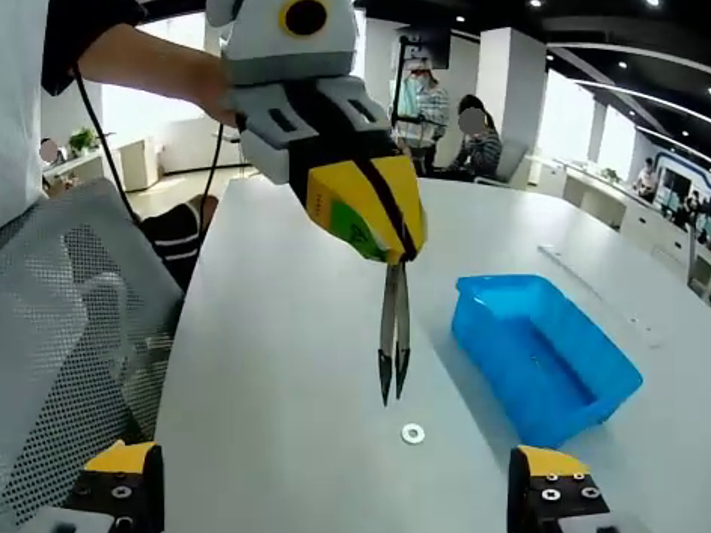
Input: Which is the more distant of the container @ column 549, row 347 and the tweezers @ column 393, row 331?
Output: container
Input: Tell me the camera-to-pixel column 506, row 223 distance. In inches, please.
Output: 24.4
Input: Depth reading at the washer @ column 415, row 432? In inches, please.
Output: 7.5
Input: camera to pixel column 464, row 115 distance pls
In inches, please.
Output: 81.4
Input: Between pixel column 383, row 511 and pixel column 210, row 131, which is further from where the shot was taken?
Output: pixel column 210, row 131
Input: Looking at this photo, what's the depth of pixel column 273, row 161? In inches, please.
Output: 5.3
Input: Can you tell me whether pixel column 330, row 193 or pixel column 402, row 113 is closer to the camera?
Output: pixel column 330, row 193
